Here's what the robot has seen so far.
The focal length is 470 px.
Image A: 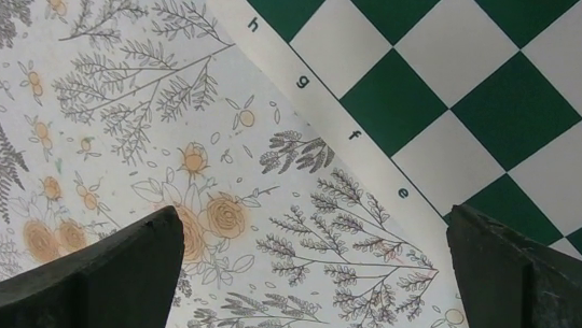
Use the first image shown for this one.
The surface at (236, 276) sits twenty-nine centimetres from the camera.
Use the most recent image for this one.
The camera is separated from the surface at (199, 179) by twenty-eight centimetres.
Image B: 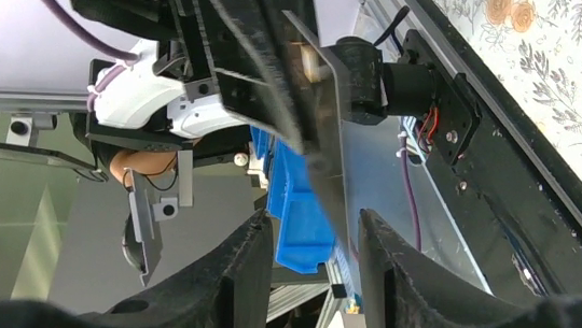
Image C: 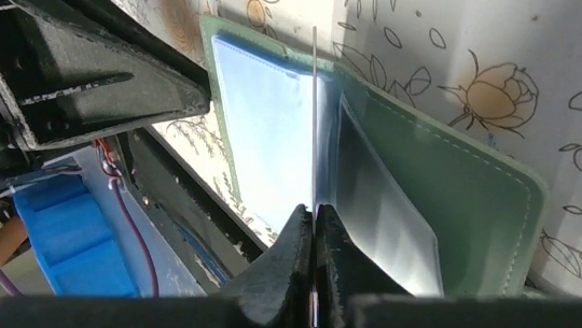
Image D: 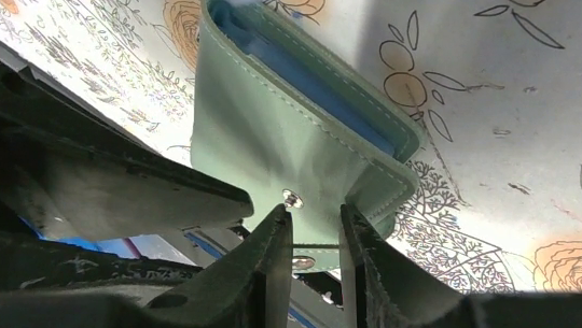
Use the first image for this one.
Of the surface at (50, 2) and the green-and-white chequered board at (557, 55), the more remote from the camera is the surface at (50, 2).
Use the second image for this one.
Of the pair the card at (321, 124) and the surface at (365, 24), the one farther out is the surface at (365, 24).
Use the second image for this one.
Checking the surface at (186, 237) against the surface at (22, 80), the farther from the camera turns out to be the surface at (186, 237).
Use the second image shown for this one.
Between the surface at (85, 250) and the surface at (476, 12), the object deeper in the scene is the surface at (85, 250).
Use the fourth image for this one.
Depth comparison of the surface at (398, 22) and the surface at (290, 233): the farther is the surface at (290, 233).
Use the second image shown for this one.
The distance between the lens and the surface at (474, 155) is forty-seven centimetres.
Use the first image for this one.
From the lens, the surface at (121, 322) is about eleven centimetres away.
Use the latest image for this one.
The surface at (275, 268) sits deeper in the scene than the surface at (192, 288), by two centimetres.
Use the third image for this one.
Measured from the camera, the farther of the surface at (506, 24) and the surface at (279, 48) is the surface at (279, 48).
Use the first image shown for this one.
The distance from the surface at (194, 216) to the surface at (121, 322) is nineteen centimetres.
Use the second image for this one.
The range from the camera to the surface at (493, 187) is forty-four centimetres.
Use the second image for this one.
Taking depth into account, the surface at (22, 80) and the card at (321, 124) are seventy-nine centimetres apart.
